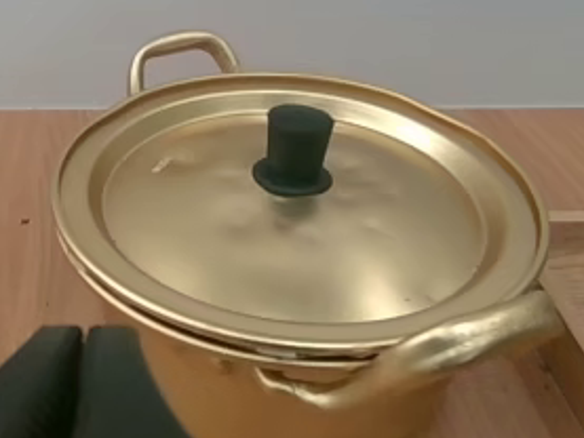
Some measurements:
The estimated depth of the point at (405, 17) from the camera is 48 cm.
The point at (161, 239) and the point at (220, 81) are 11 cm apart.
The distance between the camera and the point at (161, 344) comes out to 24 cm.
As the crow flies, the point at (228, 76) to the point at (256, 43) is 13 cm.
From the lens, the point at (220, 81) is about 35 cm away.
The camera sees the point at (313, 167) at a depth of 28 cm.
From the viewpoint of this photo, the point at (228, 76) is 35 cm away.
